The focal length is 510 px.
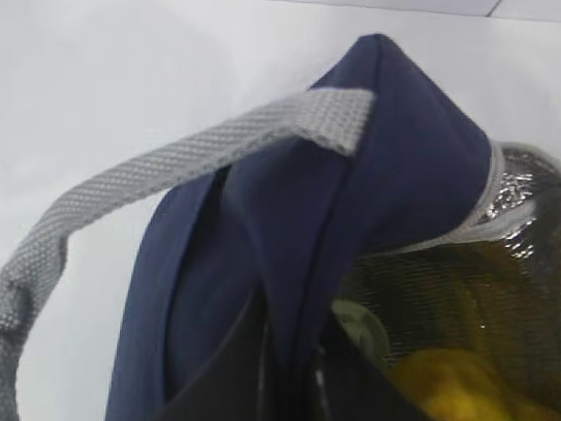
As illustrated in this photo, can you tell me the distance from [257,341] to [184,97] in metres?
0.34

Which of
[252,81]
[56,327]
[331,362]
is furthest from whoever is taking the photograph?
[252,81]

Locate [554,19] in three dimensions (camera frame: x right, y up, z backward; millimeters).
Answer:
(272, 190, -503)

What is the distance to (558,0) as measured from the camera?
47.5cm

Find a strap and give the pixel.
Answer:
[133, 180]

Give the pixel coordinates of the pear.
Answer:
(463, 398)

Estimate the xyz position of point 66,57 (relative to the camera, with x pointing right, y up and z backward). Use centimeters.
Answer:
(-17.0, 12.2, -40.1)

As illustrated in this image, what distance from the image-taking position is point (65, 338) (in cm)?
31.7

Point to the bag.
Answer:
[391,156]

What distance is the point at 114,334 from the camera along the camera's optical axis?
1.061ft

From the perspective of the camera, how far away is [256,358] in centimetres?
8.6

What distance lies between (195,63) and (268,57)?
6.3cm

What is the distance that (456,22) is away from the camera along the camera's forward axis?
1.595 ft

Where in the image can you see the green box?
[360,332]

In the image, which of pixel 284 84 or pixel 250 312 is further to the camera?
pixel 284 84

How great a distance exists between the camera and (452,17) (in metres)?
0.49

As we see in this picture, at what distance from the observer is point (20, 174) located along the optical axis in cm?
35.5

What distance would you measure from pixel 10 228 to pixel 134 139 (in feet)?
0.34

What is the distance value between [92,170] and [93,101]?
0.06 metres

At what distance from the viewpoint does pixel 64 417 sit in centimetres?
30.0

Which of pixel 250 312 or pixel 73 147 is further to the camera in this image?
pixel 73 147
